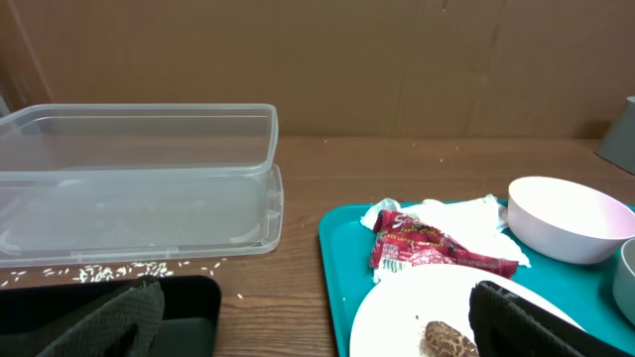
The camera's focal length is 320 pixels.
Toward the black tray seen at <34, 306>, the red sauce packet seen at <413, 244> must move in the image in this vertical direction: down.
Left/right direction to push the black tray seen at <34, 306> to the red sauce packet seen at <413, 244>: right.
